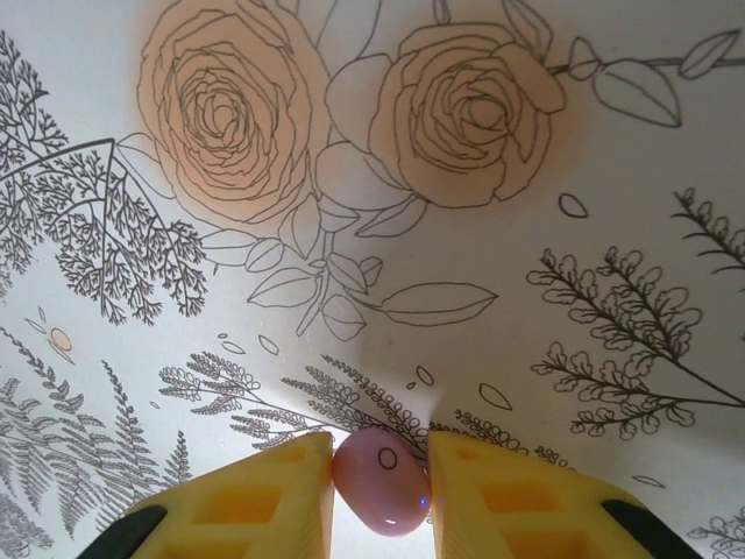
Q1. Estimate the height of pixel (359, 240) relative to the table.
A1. It's 0 mm up.

